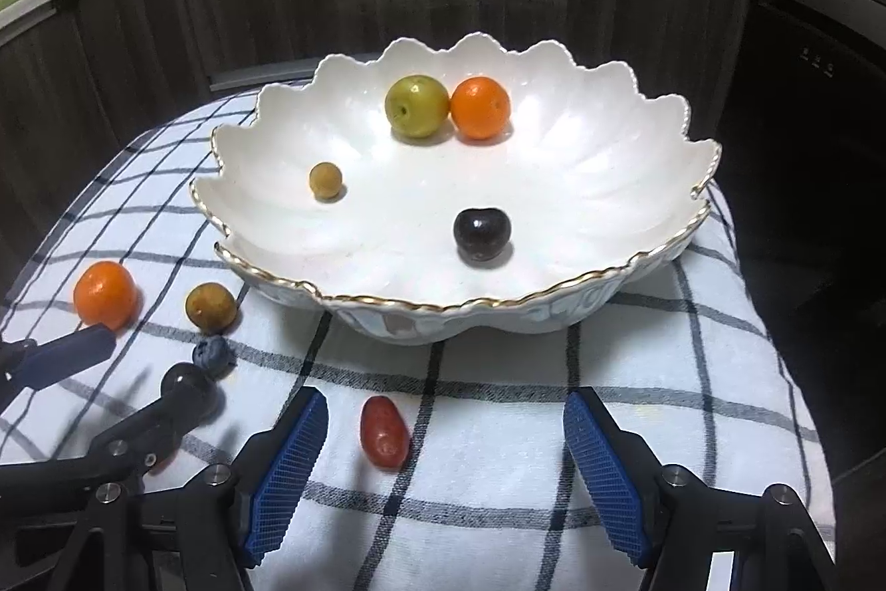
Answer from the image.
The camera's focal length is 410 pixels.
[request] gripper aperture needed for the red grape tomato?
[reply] roughly 0.8 inches
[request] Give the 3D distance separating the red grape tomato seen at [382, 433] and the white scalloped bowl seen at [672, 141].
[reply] roughly 8.3 inches
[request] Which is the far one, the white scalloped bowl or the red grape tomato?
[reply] the white scalloped bowl
